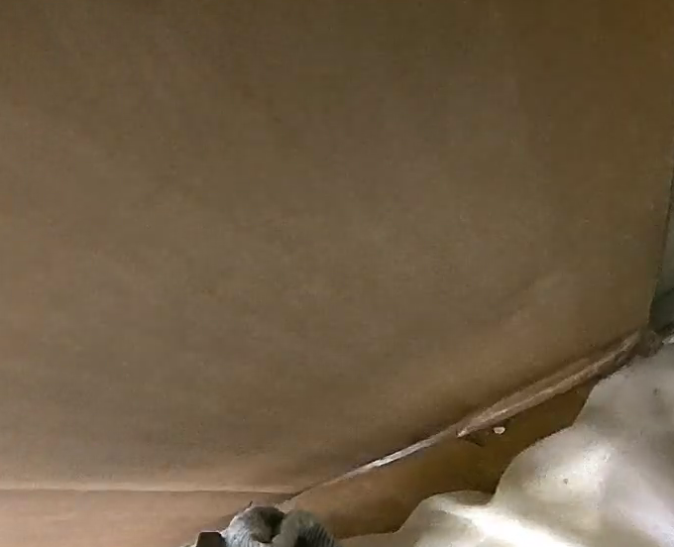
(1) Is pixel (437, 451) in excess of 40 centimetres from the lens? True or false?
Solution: False
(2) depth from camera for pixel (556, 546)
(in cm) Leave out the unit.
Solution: 14.7
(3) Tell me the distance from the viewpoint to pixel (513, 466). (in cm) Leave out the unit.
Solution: 16.2
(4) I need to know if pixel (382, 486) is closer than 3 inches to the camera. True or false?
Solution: False
